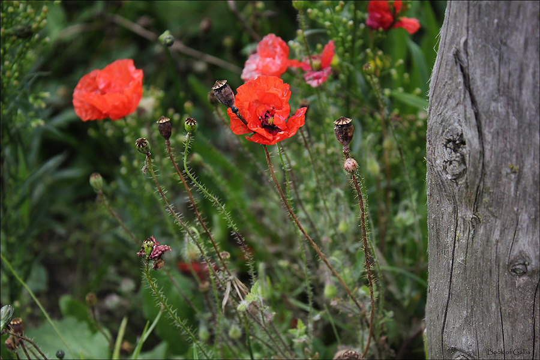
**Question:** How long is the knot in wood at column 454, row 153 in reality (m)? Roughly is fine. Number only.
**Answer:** 0.04

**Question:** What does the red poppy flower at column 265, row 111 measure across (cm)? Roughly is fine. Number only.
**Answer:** 6

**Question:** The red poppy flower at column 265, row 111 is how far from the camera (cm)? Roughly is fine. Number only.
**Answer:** 48

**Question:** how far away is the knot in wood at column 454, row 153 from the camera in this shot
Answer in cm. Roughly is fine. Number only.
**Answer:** 43

